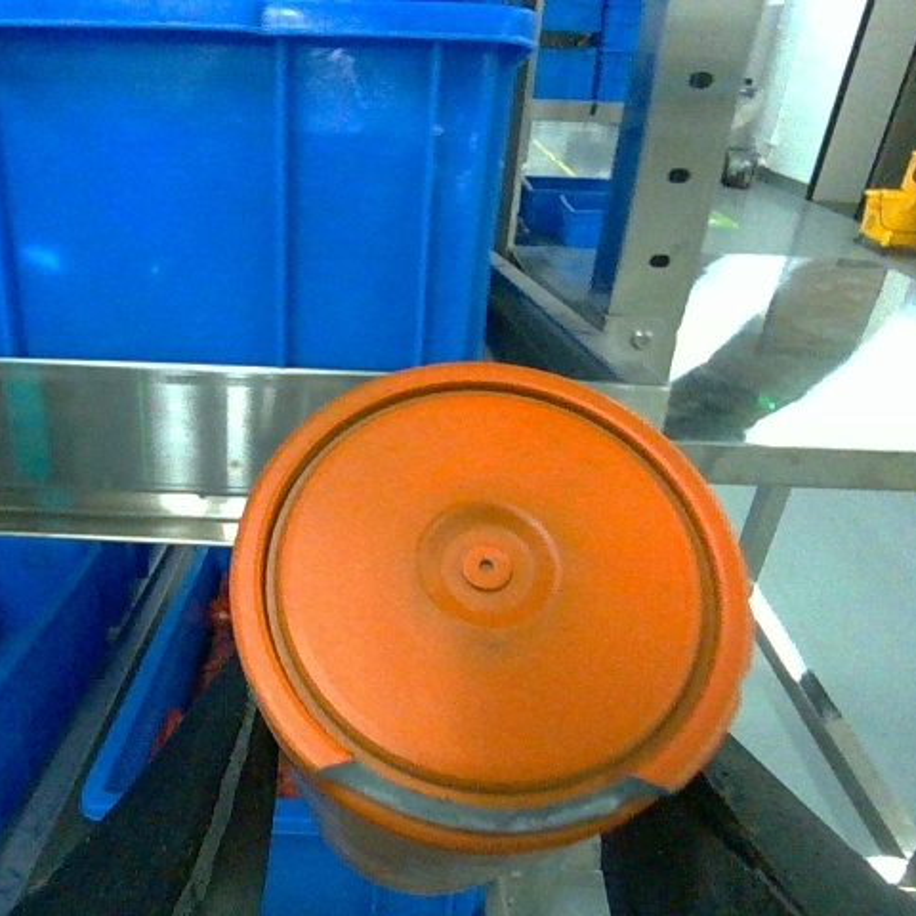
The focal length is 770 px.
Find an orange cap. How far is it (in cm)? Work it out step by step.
Position in the image: (493, 611)
Opposite edges: (233, 585), (747, 585)
Apparent size = 747 - 233 = 514 px
Actual size ≈ 4.3 cm
Depth = focal length * actual size / apparent size = 770 * 4.3 / 514 = 6.4 cm
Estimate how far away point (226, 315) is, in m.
0.362
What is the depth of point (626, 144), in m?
0.458
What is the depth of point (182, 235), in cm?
34.7
